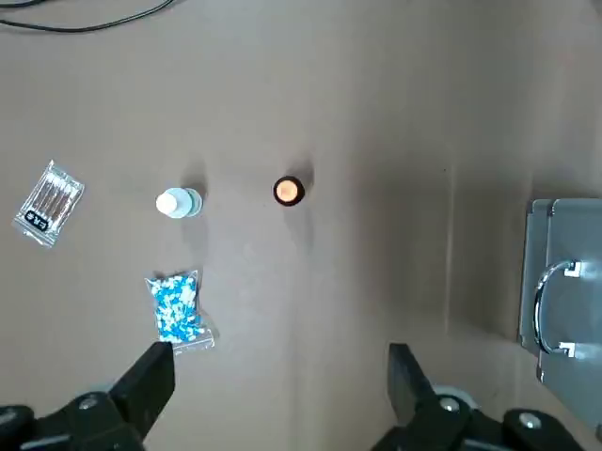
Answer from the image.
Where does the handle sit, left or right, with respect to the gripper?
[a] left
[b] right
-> b
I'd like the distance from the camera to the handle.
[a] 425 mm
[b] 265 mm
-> a
